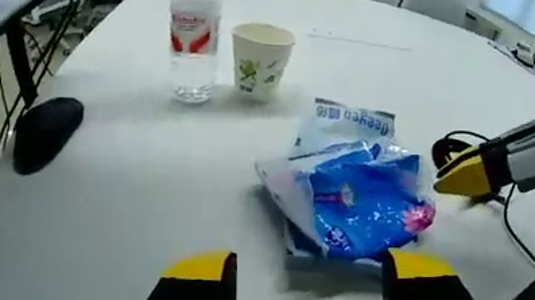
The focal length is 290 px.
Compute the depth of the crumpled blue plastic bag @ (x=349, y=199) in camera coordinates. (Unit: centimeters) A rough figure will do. ~21 centimeters
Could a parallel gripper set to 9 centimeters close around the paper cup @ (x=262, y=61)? Yes
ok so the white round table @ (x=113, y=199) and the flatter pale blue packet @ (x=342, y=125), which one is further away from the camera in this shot The flatter pale blue packet
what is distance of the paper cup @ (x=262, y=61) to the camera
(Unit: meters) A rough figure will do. ~0.30 meters
